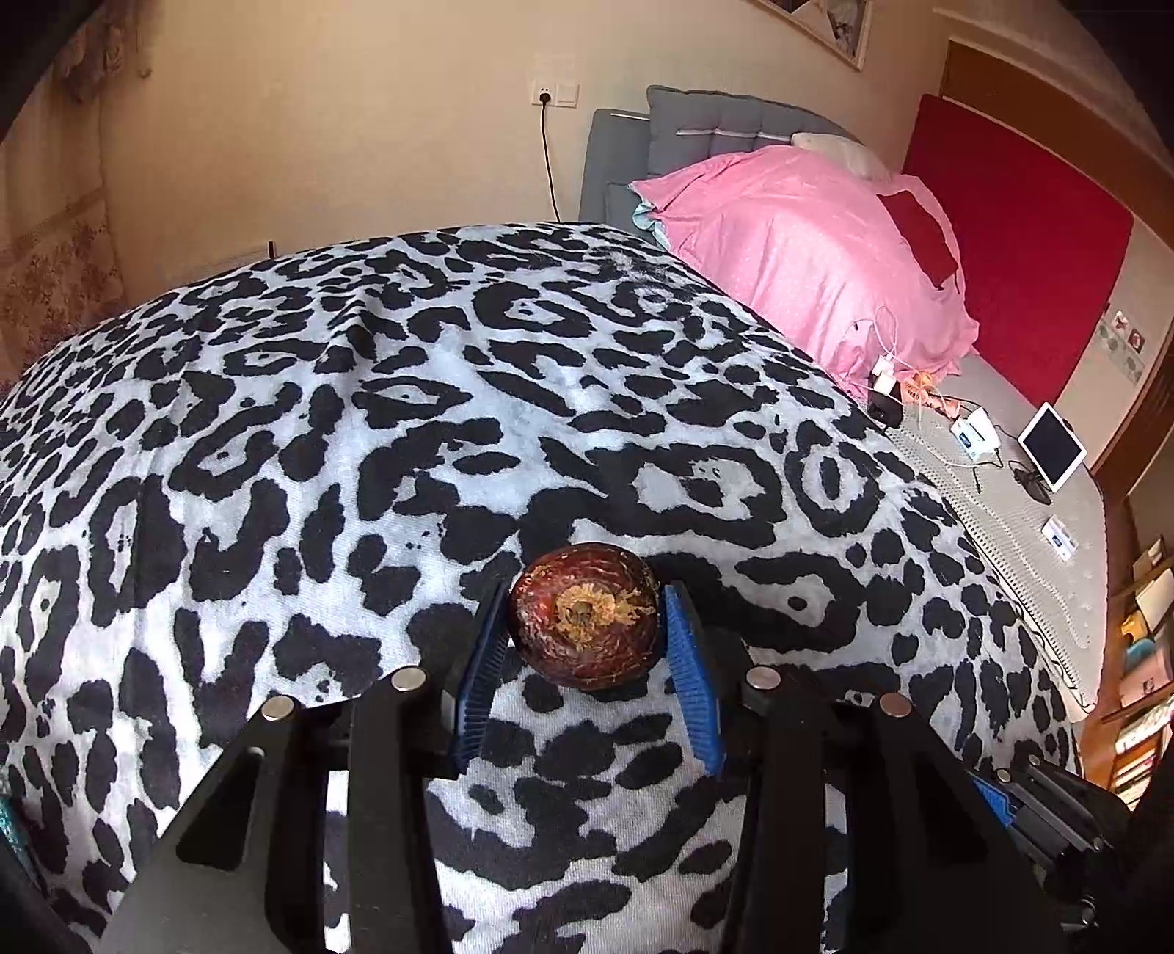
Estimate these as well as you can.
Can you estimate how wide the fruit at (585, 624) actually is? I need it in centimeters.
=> Approximately 3.7 centimetres
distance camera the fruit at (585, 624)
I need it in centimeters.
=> Approximately 10.7 centimetres
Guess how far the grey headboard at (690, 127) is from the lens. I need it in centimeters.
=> Approximately 119.2 centimetres
